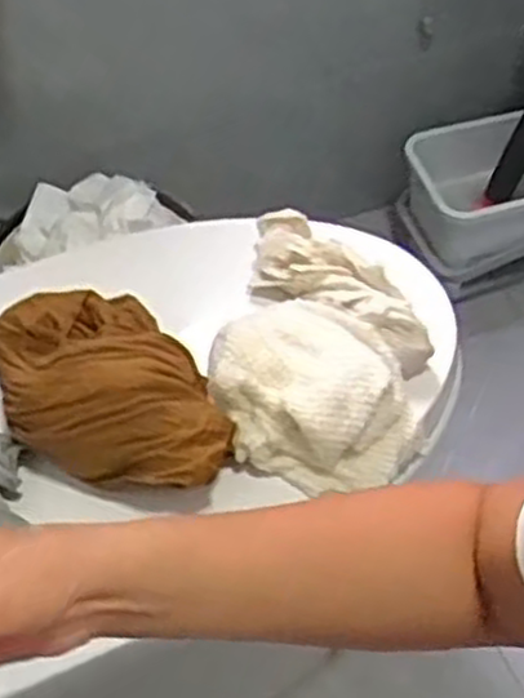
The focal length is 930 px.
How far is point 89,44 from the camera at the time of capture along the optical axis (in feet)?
4.36

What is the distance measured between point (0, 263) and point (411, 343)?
568 mm

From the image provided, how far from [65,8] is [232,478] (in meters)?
0.80

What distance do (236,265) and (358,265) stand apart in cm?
13.5

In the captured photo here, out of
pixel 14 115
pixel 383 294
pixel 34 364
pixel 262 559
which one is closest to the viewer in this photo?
pixel 262 559

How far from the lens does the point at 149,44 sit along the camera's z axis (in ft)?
4.48

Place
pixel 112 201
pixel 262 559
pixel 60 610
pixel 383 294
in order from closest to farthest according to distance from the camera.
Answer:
pixel 60 610 → pixel 262 559 → pixel 383 294 → pixel 112 201

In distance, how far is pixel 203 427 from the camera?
0.68 metres

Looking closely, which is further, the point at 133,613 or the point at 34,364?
the point at 34,364

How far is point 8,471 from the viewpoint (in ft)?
2.29

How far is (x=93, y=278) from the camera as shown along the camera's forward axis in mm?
888

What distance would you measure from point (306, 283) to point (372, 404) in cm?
13.9

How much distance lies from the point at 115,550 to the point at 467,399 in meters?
1.06

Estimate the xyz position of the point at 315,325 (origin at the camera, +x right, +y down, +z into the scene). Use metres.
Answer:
(0.044, -0.019, 0.761)

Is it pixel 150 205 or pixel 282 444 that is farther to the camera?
pixel 150 205

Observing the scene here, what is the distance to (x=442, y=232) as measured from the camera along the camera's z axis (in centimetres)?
130.3

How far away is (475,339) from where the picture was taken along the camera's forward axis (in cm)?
139.0

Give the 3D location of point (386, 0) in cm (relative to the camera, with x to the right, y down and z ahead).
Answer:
(18.4, -50.9, 139.1)

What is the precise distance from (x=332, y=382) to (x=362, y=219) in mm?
907

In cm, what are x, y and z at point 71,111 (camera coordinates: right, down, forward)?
(-27.5, -34.4, 140.5)

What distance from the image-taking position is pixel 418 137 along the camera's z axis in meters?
1.33

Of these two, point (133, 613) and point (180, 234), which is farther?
point (180, 234)

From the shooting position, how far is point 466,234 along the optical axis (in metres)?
1.28
